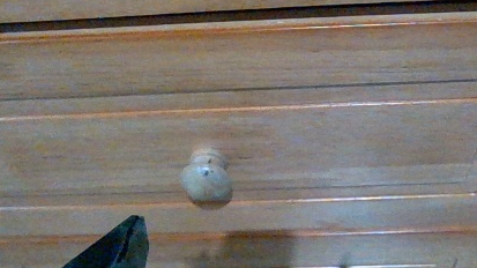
In the camera image, is the knob up or down from the drawer at x=358, y=134? Answer in JSON. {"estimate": "down"}
Taking the knob as the fixed target, in which direction, right or left, must the drawer at x=358, y=134 travel within the frame? Answer in JSON. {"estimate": "left"}
Robot gripper fingers open to 1 cm: is the knob too wide to fit between them? Answer in JSON. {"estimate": true}
